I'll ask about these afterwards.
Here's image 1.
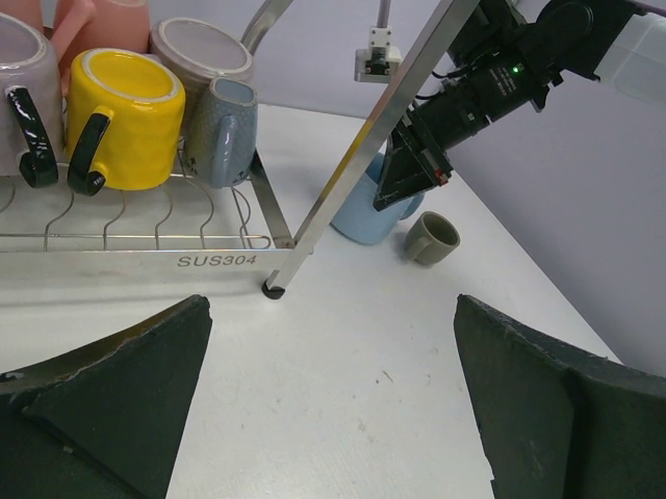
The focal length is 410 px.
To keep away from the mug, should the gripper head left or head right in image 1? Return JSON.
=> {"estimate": "right"}
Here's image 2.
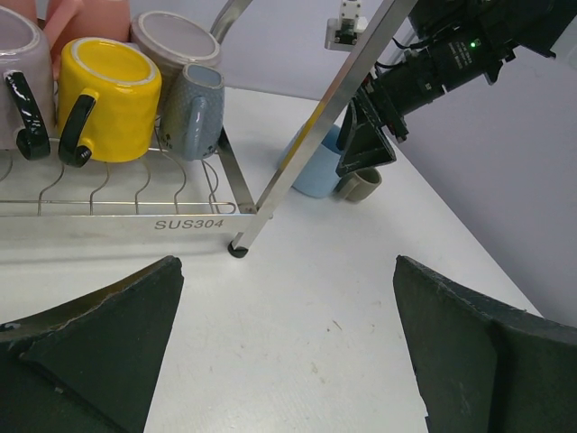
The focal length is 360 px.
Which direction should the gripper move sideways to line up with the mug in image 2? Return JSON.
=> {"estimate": "left"}
